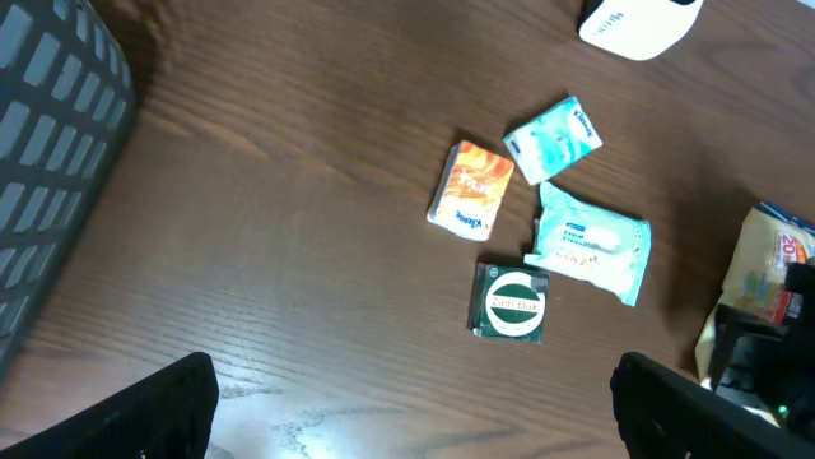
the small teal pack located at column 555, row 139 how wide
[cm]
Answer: about 5.2 centimetres
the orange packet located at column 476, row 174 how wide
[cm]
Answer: about 5.5 centimetres
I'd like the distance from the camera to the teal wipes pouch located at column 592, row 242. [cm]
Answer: about 36.9 centimetres
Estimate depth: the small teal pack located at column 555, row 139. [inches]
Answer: about 14.5 inches
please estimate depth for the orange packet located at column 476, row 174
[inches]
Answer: about 13.8 inches
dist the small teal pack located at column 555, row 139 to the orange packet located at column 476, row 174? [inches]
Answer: about 3.2 inches
